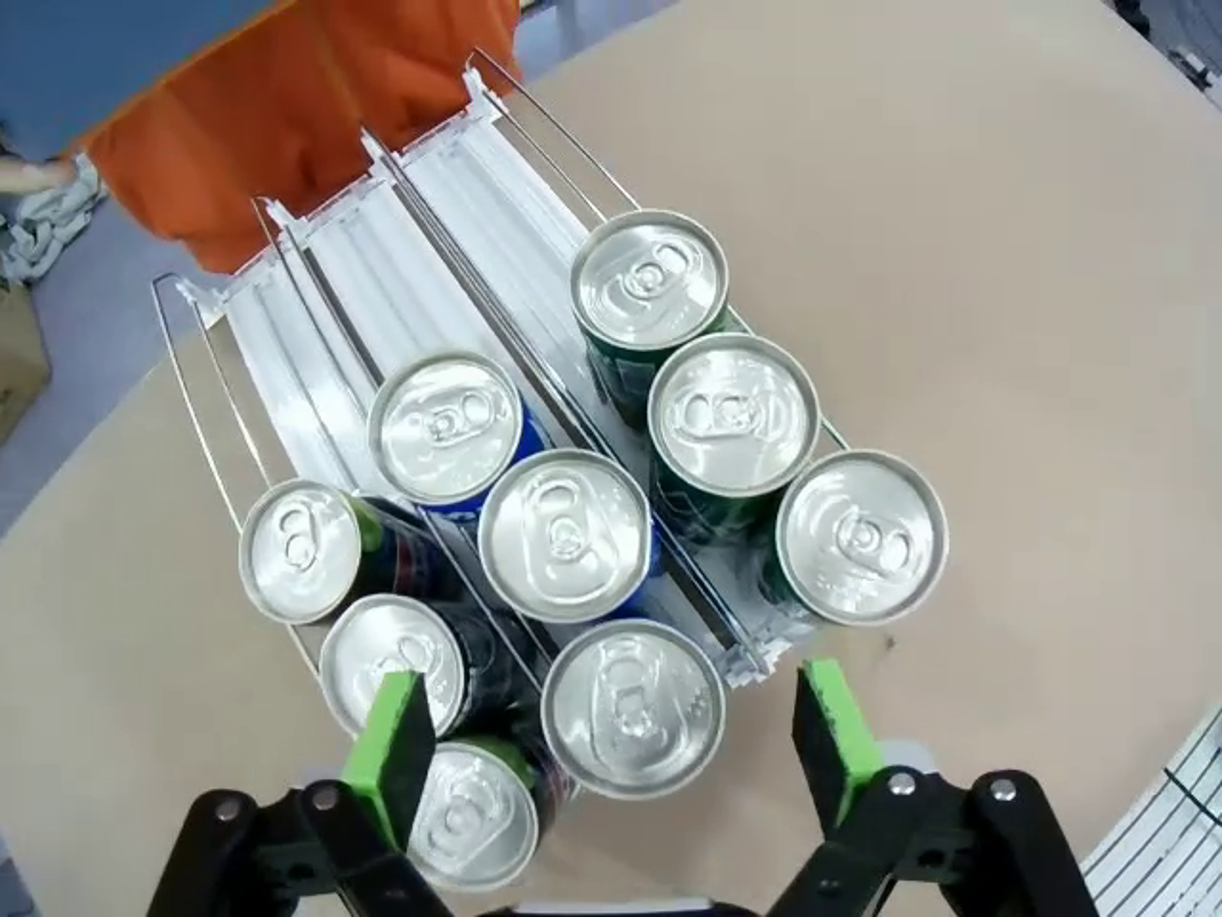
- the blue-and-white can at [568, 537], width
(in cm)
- Approx. 5.1cm
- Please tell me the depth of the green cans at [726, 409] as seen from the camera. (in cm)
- Approx. 20.2cm
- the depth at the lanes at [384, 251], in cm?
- Approx. 38.5cm
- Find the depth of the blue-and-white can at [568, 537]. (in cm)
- Approx. 19.8cm
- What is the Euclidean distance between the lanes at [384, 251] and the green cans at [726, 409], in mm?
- Approx. 275mm
